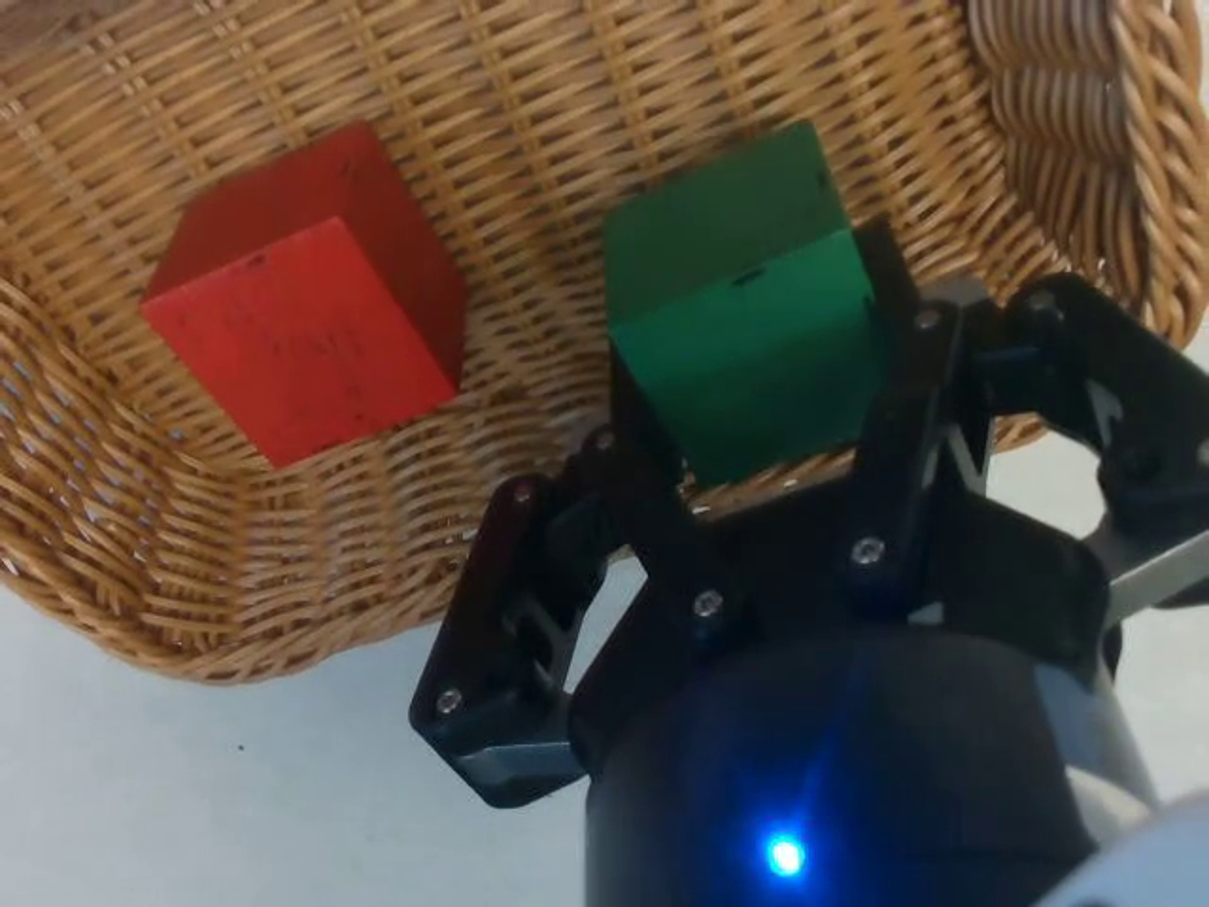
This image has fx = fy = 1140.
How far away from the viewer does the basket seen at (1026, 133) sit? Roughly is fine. Estimated at 27 cm.
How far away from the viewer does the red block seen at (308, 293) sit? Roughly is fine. Estimated at 24 cm.
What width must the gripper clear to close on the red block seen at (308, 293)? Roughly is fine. It measures about 6 cm.
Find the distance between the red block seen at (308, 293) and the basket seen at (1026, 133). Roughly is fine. Somewhere around 17 cm.
